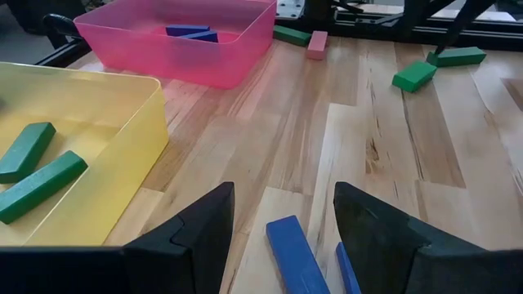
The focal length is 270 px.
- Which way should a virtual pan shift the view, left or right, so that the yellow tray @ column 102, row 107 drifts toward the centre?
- left
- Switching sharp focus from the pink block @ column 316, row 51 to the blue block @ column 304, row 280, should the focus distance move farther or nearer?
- nearer
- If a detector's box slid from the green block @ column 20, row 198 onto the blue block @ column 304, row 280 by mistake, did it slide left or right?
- right
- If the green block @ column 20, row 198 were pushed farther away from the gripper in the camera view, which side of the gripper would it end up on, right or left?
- left
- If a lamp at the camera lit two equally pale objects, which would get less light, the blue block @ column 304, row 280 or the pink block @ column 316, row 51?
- the pink block
